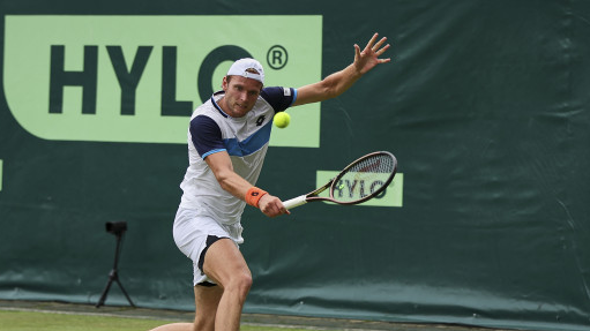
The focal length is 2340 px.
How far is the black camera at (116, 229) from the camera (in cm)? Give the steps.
Edges: (105, 228), (127, 227)
Actual size ≈ 18.3 cm
Size in pixels = √((127 − 105)² + (228 − 227)²) = 22 px
Distance from the camera = focal length × actual size / size in pixels = 2340 × 18.3 / 22 = 1946.5 cm
